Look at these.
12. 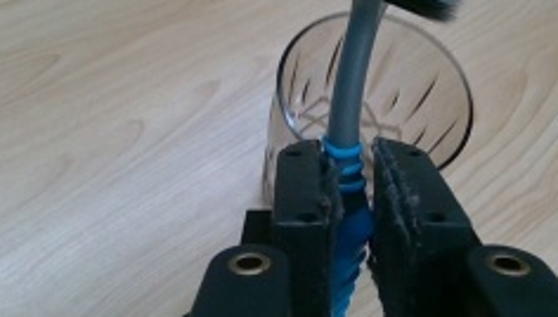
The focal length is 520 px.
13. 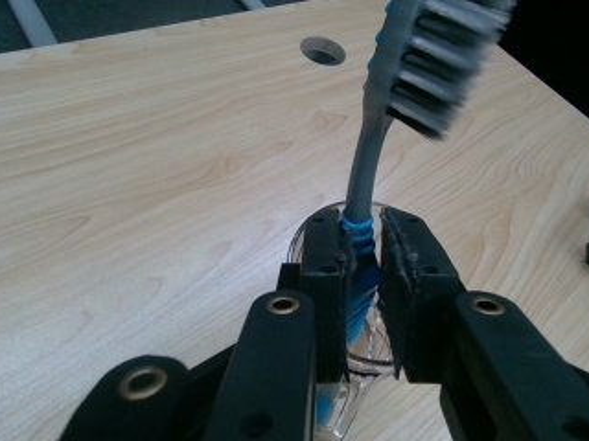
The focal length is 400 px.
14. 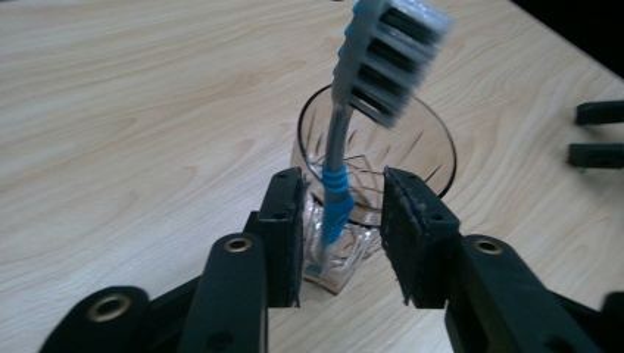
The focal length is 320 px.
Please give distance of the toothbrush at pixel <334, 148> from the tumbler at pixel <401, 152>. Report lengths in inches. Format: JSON {"result_in": 4.8}
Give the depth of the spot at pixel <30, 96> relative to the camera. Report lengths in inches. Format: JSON {"result_in": 9.5}
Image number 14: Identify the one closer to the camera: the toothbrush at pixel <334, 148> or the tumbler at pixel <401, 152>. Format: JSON {"result": "toothbrush"}
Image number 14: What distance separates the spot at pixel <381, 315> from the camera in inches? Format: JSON {"result_in": 8.1}
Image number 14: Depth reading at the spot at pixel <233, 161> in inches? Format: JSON {"result_in": 9.7}
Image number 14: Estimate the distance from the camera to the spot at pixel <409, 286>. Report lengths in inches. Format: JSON {"result_in": 3.2}
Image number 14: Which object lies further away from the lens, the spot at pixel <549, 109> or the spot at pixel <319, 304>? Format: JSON {"result": "spot at pixel <549, 109>"}
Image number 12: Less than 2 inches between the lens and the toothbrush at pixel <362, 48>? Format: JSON {"result": false}
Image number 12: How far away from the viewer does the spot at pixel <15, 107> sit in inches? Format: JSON {"result_in": 11.1}
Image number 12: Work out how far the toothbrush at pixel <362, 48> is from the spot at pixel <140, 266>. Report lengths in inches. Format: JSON {"result_in": 7.7}
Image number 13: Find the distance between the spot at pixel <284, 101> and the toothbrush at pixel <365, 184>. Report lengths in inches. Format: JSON {"result_in": 11.4}
